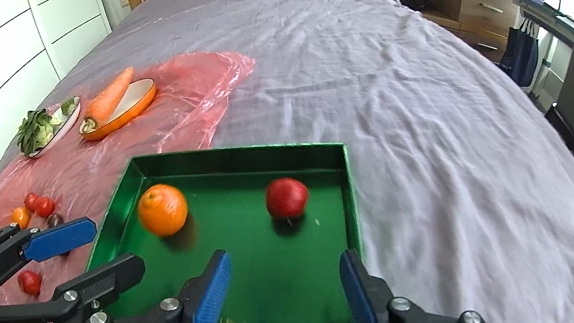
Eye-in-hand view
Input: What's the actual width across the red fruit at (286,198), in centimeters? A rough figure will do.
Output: 3 centimeters
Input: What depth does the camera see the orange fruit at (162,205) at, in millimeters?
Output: 190 millimeters
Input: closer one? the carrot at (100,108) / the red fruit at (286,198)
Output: the red fruit
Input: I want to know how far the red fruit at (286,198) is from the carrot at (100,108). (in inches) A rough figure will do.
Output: 15 inches
